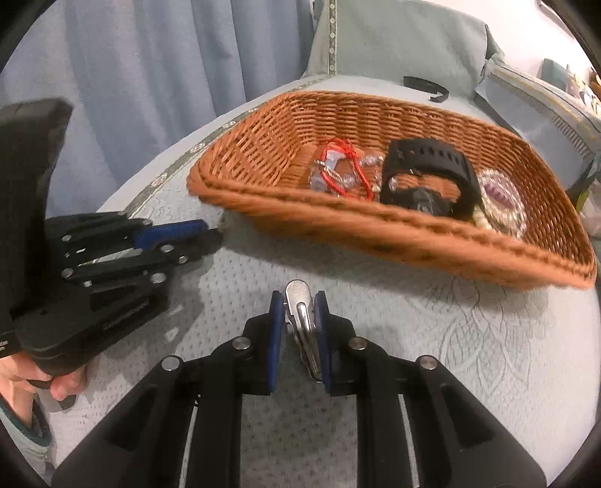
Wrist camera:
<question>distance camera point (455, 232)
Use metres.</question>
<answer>About 0.079 metres from the camera.</answer>
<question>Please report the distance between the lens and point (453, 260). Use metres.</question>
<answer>Its depth is about 0.080 metres.</answer>
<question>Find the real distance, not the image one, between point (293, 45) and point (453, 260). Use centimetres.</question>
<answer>Roughly 111.1 centimetres in a straight line.</answer>
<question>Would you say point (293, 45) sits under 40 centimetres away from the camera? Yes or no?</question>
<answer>No</answer>
